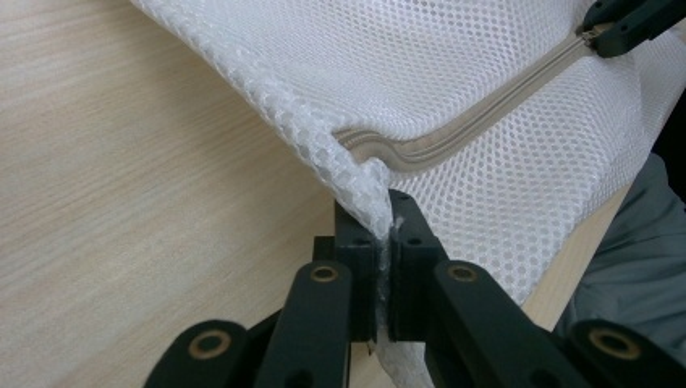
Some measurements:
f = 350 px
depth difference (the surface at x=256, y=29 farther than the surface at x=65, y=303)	57 mm
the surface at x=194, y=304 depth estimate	115 mm
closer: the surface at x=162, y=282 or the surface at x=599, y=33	the surface at x=162, y=282
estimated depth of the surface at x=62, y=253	109 mm
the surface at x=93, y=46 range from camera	144 mm
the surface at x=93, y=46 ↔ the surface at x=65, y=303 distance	104 mm
